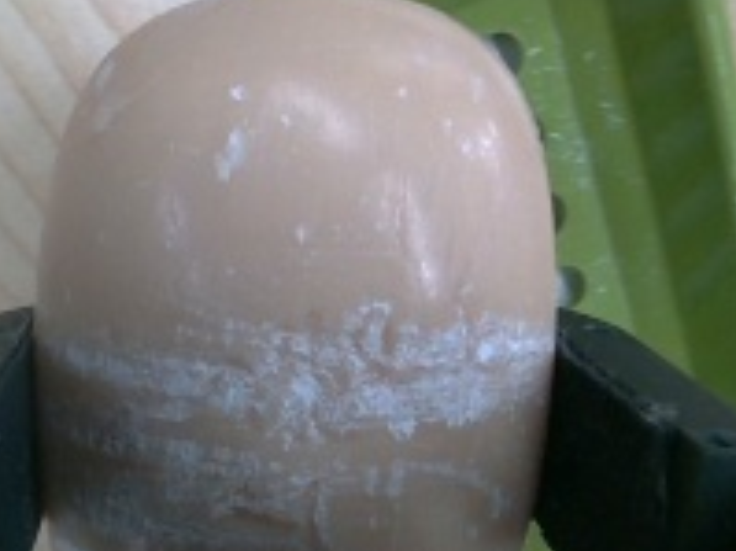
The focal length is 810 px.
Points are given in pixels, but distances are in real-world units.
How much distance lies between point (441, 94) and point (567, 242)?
115 mm

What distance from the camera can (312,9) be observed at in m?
0.072

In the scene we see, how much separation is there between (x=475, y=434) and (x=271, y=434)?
0.71 inches

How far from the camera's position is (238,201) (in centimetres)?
6.5

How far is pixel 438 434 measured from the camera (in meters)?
0.070

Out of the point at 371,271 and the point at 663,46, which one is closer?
the point at 371,271

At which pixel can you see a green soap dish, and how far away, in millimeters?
(637, 134), 173 millimeters

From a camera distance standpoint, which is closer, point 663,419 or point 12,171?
point 663,419

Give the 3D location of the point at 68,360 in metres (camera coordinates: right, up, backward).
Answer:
(-0.028, -0.008, -0.071)

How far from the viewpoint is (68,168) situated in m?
0.071

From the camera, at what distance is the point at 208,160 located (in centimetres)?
6.5

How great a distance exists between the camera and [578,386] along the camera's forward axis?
81 mm

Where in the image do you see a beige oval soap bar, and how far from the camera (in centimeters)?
[297,356], 6.6 centimeters

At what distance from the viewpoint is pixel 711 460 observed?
6.8 cm

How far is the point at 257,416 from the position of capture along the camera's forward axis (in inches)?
2.63

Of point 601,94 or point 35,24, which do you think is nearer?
point 35,24

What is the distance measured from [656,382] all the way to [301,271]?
0.118 feet

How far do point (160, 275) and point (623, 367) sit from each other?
4.5 cm

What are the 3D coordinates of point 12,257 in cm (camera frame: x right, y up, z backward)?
(-7.2, 0.4, -15.5)
